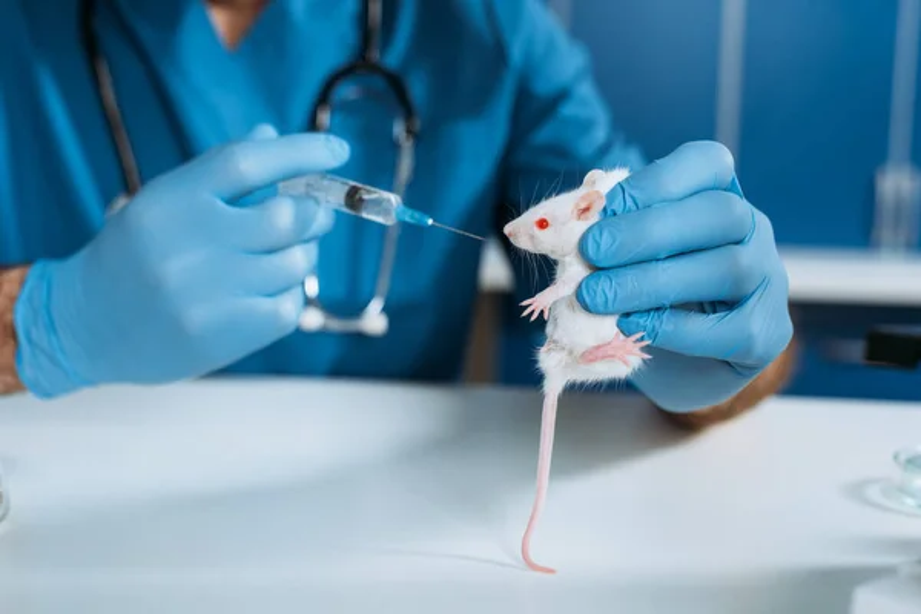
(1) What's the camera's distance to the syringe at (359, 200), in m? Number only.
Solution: 0.540
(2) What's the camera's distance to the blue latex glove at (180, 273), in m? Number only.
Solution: 0.553
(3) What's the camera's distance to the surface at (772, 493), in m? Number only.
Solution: 0.519
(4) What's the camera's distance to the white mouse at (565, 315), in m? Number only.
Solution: 0.456
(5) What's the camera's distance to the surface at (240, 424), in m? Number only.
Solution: 0.599
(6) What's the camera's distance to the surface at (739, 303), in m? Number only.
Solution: 0.502
